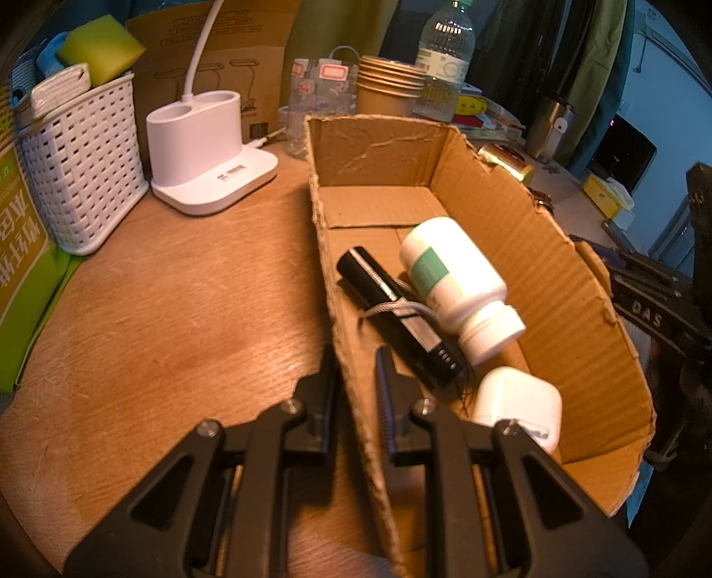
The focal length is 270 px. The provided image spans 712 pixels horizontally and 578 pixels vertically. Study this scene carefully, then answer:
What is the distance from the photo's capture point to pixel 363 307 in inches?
5.86

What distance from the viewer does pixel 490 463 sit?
61 mm

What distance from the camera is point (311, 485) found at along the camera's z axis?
9.3 cm

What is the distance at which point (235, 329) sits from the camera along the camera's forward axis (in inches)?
5.15

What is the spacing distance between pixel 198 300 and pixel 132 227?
10.4 cm

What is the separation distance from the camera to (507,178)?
0.484ft

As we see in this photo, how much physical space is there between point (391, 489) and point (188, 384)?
0.105m

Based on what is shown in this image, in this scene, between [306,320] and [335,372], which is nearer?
[335,372]

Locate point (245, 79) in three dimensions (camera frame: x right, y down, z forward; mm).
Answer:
(-105, -206, 195)

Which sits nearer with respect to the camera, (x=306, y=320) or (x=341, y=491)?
(x=341, y=491)

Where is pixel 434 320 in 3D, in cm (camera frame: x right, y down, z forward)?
(4.1, 1.6, 13.2)

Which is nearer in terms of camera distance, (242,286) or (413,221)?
(242,286)

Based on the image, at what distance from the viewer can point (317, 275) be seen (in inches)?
6.35

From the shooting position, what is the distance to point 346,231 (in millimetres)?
187

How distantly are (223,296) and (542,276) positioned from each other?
0.183 metres

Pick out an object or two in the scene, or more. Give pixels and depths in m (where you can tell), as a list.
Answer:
- white woven basket (80, 160)
- grey cord (392, 307)
- green carton (22, 249)
- cardboard box (574, 311): 0.110 m
- white earbud case (516, 409): 0.098 m
- white pill bottle (454, 285): 0.120 m

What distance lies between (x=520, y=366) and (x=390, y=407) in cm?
11.0

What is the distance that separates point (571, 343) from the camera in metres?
0.111
